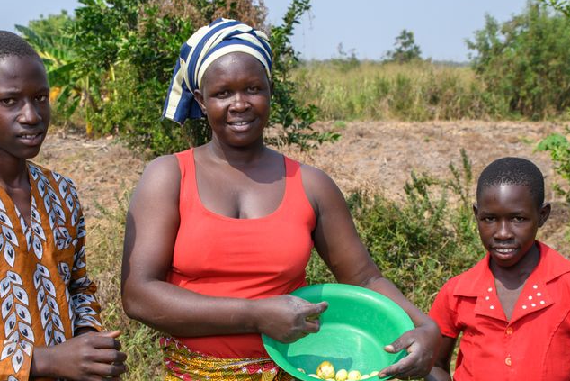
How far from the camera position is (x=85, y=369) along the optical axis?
1351mm

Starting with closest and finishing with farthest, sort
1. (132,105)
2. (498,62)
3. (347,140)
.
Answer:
1. (132,105)
2. (347,140)
3. (498,62)

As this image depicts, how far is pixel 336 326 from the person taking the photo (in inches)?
73.9

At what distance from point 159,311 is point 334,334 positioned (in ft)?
1.75

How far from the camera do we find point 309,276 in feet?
14.5

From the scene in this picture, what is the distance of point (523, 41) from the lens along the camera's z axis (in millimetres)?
12768

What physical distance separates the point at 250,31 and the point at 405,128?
8.48 meters

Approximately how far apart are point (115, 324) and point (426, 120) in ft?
28.6

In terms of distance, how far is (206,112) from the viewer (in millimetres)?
1746

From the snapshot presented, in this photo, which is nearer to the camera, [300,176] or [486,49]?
[300,176]

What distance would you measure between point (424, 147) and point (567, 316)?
23.1 feet

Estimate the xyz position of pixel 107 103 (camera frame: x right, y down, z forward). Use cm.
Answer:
(-183, -90, 703)

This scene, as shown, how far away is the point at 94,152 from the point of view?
716cm

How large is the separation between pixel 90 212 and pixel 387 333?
4.15m

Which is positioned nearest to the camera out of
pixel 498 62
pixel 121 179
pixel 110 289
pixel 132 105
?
pixel 110 289

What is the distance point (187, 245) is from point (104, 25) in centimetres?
381

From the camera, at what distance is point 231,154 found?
5.78 feet

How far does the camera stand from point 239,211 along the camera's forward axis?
1705 millimetres

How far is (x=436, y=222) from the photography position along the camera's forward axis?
5178 millimetres

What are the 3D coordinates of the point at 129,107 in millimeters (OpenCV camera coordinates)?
(-1162, -617, 5078)

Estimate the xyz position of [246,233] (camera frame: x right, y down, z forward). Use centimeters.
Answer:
(-9, 10, 165)

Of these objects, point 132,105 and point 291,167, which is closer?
point 291,167

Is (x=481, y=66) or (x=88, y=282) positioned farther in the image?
(x=481, y=66)
